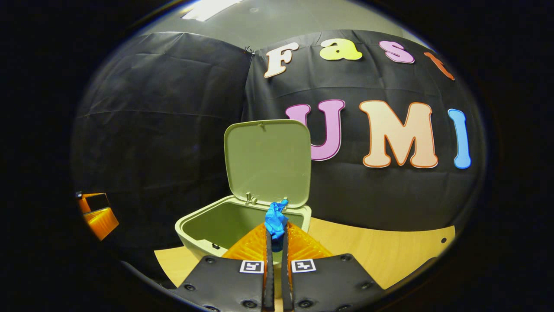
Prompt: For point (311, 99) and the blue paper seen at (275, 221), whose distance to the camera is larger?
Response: point (311, 99)

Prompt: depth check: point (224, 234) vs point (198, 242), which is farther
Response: point (224, 234)

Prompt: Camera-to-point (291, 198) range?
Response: 28.2 cm

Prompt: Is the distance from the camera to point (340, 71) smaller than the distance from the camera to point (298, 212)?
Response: no

